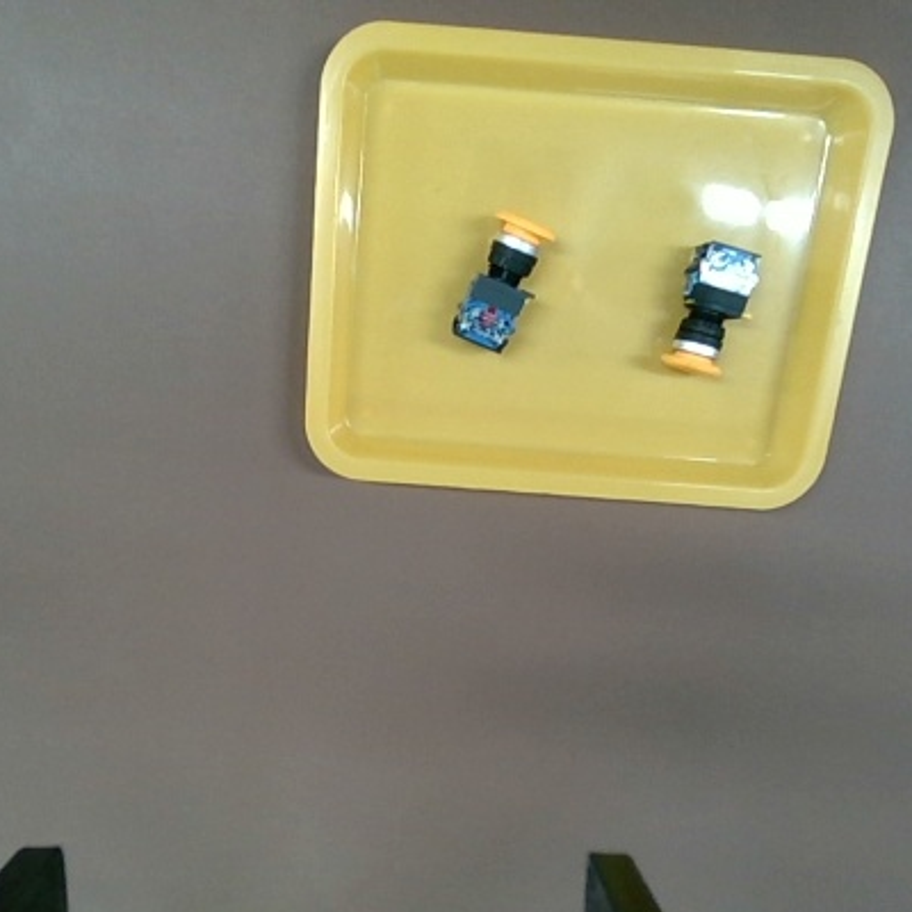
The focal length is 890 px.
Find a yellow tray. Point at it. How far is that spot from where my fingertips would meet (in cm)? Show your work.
Where the fingertips would meet: pixel (335, 872), depth: about 16.4 cm
Yellow tray: pixel (648, 149), depth: about 54.0 cm
Forward = object depth - fingertip depth = 54.0 - 16.4 = 37.6 cm
Right of the fingertips: about 16.8 cm
Down from the fingertips: about -30.7 cm
Distance = sqrt(forward^2 + right^2 + down^2) = sqrt(37.6^2 + 16.8^2 + (-30.7)^2) = 51.4 cm
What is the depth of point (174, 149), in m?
0.540
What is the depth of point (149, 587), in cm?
61.7
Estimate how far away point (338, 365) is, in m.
0.565
